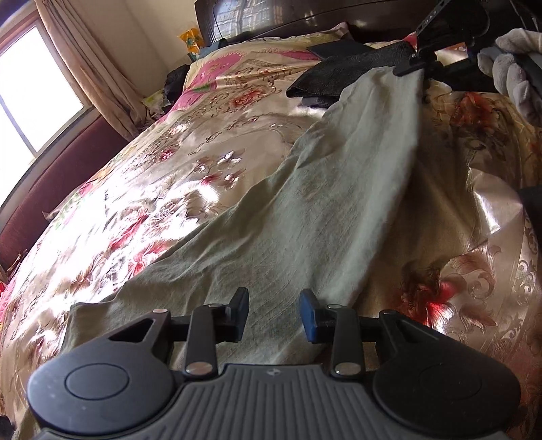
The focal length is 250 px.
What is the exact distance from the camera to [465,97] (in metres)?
0.215

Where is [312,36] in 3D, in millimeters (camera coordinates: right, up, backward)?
(138, 691, -674)

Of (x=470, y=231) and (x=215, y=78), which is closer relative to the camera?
(x=470, y=231)

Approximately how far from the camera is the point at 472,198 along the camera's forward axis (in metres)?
0.153

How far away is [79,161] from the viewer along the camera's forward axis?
1561 millimetres

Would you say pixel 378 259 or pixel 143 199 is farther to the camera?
pixel 143 199

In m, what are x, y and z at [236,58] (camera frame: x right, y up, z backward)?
(-0.138, 0.676, -0.788)

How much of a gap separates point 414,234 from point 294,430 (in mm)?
168

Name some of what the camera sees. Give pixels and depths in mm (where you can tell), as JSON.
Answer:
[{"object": "window", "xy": [30, 95]}, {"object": "green pants", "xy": [277, 216], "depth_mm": 219}, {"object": "flowery bedspread", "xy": [163, 189], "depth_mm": 419}]

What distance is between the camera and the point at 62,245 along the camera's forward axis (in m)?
0.527

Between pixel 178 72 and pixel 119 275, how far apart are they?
1.686 meters

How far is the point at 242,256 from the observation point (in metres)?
0.205

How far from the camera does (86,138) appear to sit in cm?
155.8

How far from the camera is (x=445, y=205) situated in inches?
6.50

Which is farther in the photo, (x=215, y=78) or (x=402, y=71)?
(x=215, y=78)

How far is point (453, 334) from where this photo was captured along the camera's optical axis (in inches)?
3.88

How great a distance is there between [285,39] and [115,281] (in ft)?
3.120

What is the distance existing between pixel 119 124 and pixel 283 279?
7.188ft
